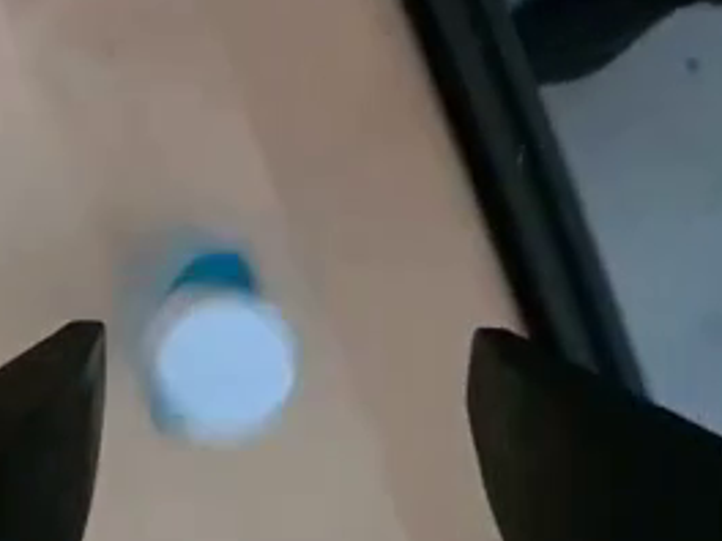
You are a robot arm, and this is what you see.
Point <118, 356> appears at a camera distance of 22.2 cm.
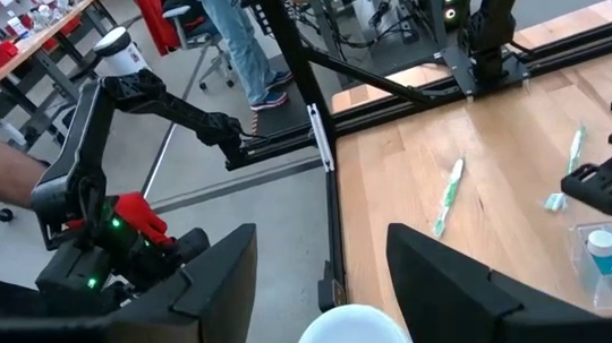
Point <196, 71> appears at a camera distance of 401.3 cm.
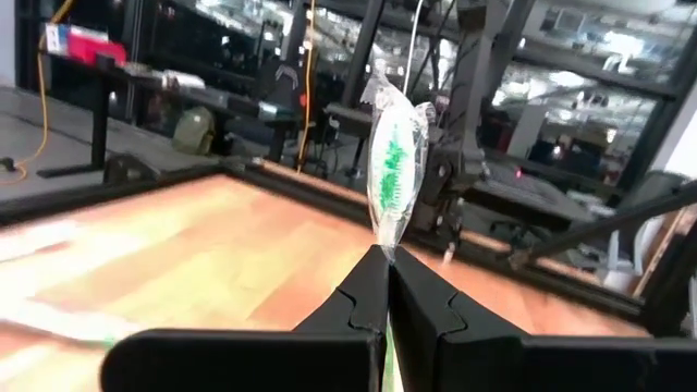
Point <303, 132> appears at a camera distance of 238.5 cm.
